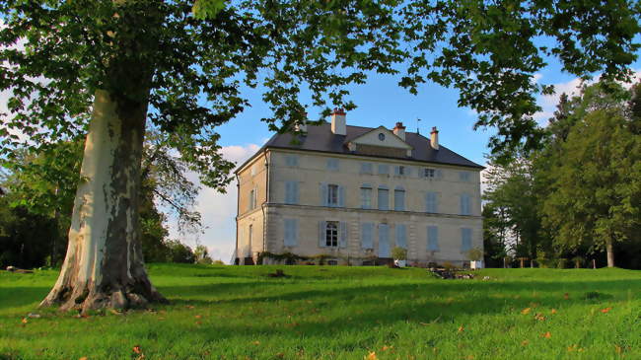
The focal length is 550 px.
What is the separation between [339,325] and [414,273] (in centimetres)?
1927

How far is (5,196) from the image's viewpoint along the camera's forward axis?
30031mm

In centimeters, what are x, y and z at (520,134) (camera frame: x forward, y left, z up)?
(977, -354, 80)

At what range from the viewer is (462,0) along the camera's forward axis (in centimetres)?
798

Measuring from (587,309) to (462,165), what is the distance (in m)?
36.1

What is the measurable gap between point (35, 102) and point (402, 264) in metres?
29.8

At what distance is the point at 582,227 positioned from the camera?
37875 mm

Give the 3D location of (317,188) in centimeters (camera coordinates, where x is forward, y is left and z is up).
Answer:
(3853, 24, -62)

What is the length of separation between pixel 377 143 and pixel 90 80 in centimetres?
3319

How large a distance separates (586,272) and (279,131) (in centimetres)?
2172

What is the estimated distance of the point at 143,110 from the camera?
10.4 meters

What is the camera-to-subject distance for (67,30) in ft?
27.5

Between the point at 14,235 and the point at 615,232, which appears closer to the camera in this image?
the point at 14,235

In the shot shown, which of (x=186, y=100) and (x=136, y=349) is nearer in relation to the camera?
(x=136, y=349)

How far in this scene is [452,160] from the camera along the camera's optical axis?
140 ft

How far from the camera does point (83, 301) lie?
30.8ft

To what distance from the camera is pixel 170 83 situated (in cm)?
941

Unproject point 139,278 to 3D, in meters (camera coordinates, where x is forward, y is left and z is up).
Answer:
(10.01, 3.28, -1.79)

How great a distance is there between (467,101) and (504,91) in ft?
2.69

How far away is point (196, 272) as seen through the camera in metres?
22.9

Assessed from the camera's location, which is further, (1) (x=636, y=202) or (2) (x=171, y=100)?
(1) (x=636, y=202)

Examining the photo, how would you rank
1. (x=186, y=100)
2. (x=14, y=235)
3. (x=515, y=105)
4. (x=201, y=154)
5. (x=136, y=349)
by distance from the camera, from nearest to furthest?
(x=136, y=349)
(x=515, y=105)
(x=186, y=100)
(x=201, y=154)
(x=14, y=235)

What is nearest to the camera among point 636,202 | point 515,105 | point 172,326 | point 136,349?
point 136,349
